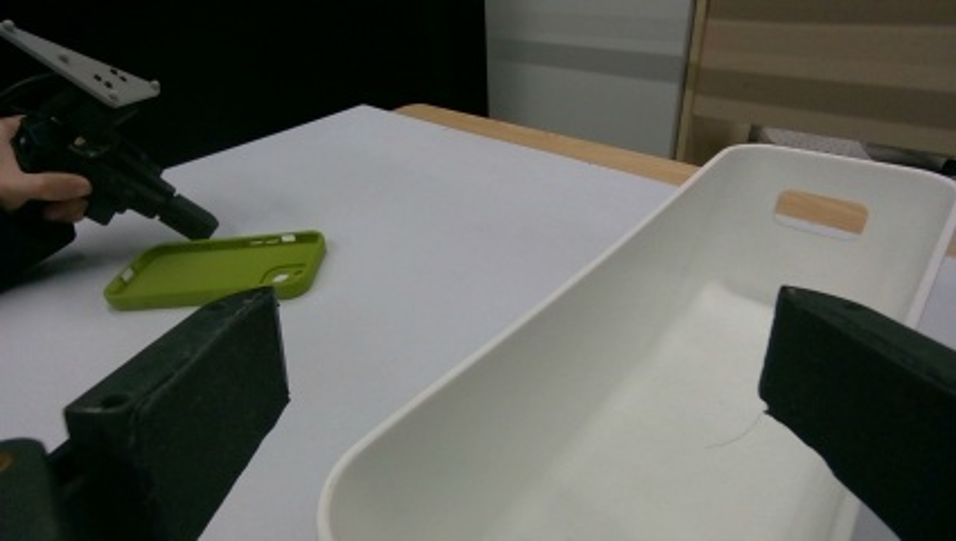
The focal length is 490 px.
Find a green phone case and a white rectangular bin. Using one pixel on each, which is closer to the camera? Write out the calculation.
Green phone case: pixel (183, 273), depth ≈ 38.0 cm
White rectangular bin: pixel (591, 433), depth ≈ 23.0 cm
Comparison: 23.0 < 38.0
Closer to the camera: white rectangular bin
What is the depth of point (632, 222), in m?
0.389
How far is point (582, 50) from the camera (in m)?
1.561
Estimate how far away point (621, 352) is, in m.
0.239
